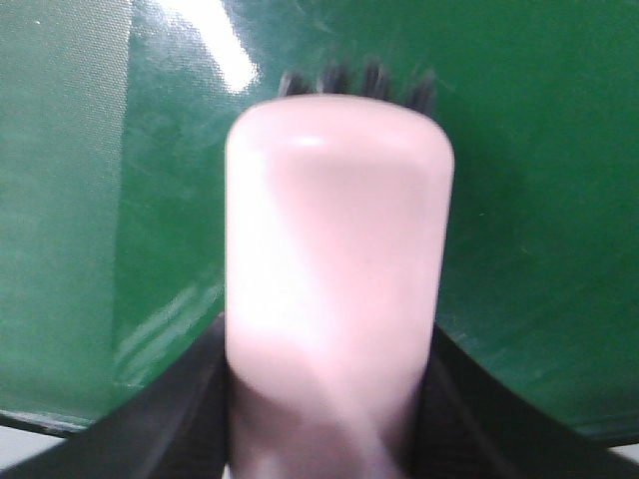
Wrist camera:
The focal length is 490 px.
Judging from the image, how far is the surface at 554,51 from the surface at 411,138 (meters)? 0.140 meters.
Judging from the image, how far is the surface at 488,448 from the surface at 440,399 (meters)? 0.023 meters.
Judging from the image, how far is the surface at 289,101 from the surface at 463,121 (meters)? 0.132 meters.
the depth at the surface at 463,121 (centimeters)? 20.3 centimeters.
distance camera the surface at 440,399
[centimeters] 9.6 centimeters.
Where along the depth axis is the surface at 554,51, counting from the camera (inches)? 7.6 inches.
